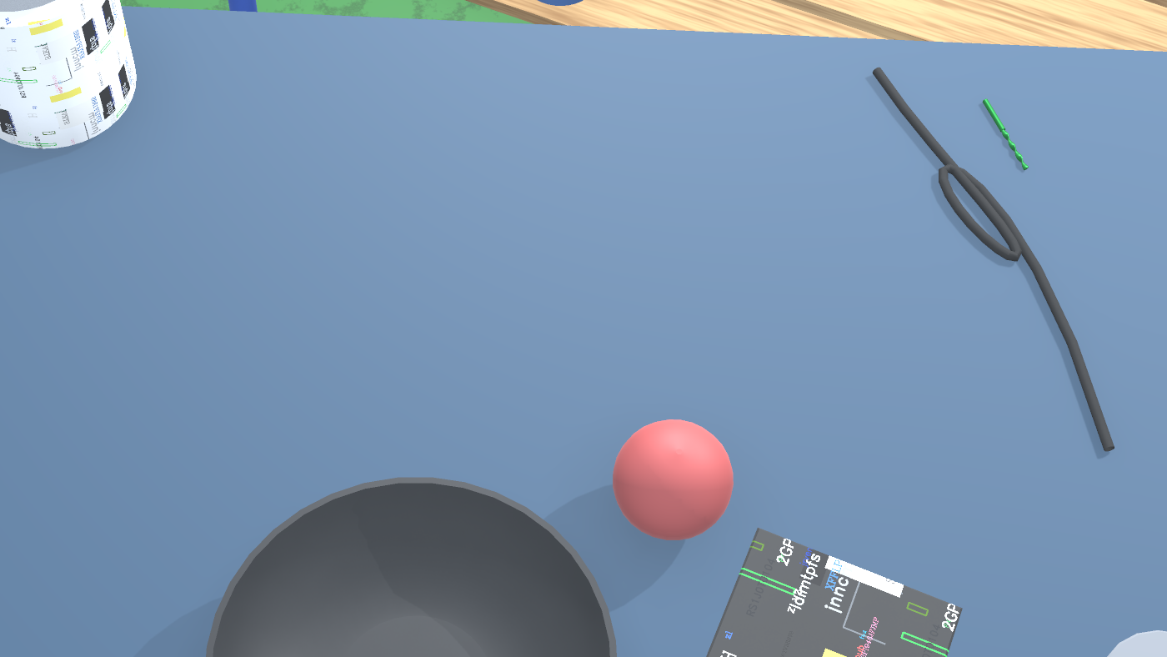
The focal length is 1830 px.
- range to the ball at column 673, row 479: 32.7 in.
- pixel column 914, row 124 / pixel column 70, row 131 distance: 17.9 in.
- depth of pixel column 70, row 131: 37.7 in.
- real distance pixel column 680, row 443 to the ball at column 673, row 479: 0.7 in.
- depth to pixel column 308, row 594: 32.8 in.
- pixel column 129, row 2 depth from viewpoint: 76.4 in.
